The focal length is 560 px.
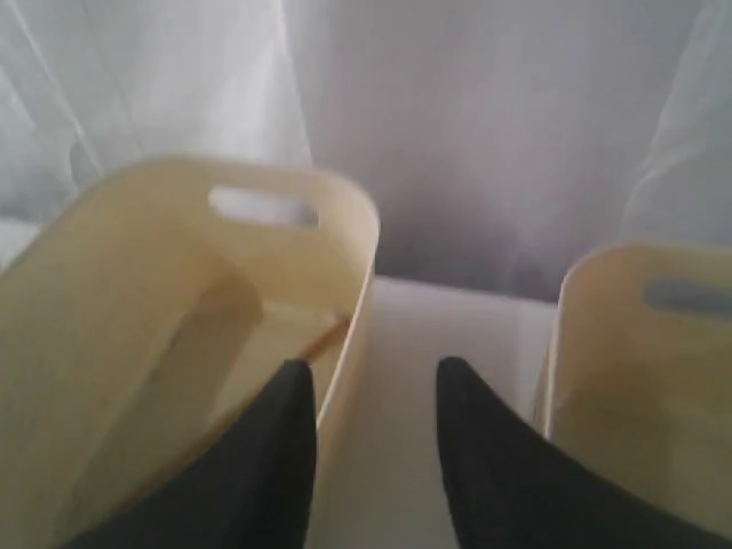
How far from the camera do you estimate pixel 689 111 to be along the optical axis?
0.338 meters

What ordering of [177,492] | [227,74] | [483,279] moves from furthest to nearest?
[483,279]
[227,74]
[177,492]

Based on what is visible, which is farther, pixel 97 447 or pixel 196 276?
pixel 196 276

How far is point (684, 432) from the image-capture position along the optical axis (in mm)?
373

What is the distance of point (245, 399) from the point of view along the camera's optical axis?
392 millimetres

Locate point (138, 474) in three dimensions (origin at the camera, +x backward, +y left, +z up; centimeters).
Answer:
(-35.9, 14.2, -14.1)

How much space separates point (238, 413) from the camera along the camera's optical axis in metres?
0.382

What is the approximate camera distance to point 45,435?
32.9 cm

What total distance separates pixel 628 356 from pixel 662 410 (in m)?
0.052

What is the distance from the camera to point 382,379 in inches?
15.91

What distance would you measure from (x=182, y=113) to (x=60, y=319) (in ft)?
0.611

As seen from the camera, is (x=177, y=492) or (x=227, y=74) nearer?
(x=177, y=492)

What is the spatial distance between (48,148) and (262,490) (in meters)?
0.533

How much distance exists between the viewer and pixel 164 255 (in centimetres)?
40.8

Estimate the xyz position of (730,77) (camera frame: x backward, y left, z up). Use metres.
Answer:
(-0.320, -0.206, 0.098)

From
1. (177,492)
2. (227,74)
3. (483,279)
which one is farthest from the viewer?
(483,279)

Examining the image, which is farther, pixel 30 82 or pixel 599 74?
pixel 30 82

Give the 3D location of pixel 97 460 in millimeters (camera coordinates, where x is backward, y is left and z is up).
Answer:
(-363, 170, -134)

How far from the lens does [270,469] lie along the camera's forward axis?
74mm

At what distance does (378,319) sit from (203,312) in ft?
0.452

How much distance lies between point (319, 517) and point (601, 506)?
1.026 ft

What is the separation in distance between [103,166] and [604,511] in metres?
0.531

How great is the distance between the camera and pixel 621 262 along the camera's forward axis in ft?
1.050
